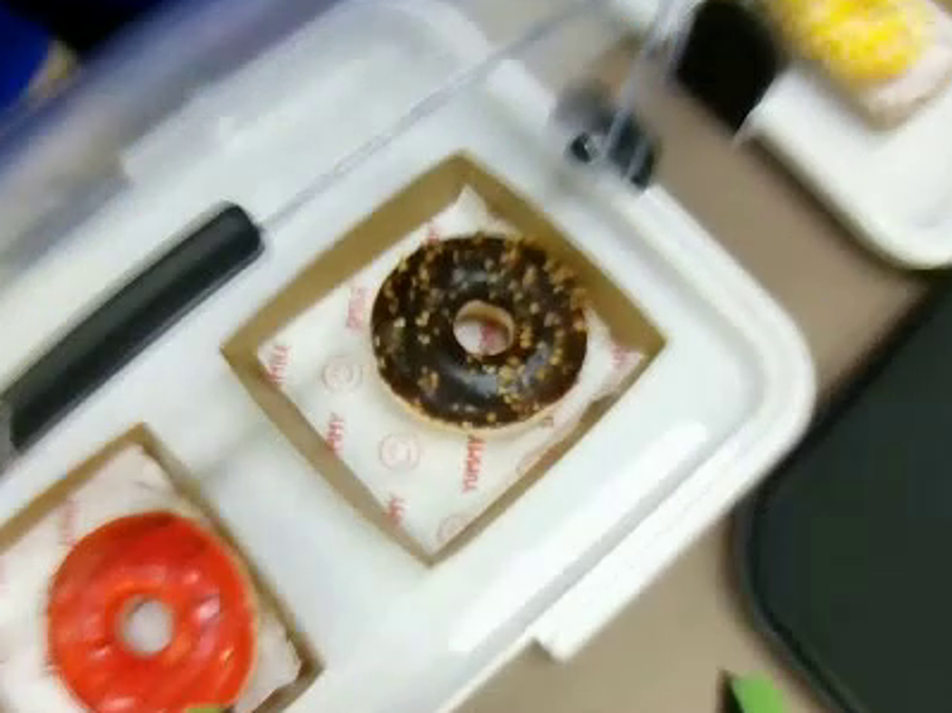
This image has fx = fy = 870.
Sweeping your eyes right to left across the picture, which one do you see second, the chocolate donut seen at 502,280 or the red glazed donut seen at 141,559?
the red glazed donut
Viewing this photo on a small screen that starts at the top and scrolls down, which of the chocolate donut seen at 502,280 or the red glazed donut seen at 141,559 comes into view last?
the red glazed donut
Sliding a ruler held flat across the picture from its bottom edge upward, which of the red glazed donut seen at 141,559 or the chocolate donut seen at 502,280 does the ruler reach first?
the red glazed donut
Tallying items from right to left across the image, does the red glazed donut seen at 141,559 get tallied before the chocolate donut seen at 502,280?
no
